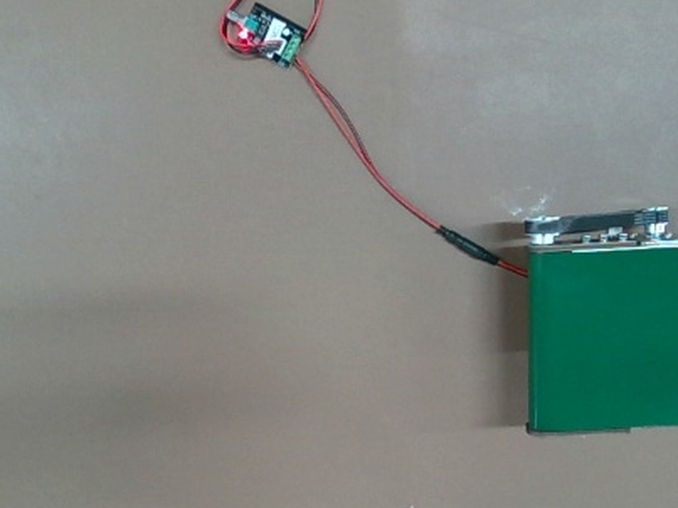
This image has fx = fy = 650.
Camera-to-surface at [296, 56] range?
22 inches
what depth is the surface at [54, 293] at
23 inches
How far from the camera would you say the surface at [59, 189] is?
23 inches
